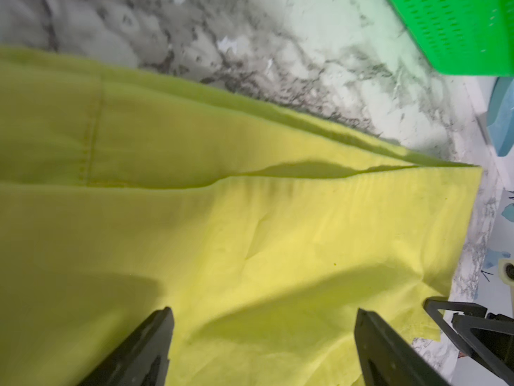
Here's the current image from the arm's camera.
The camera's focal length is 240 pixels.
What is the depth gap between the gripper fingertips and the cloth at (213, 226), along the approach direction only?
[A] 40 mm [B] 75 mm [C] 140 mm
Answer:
A
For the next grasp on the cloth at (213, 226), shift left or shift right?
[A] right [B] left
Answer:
B
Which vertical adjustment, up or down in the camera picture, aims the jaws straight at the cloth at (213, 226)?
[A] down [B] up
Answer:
B
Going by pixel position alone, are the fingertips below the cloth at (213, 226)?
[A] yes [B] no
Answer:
A
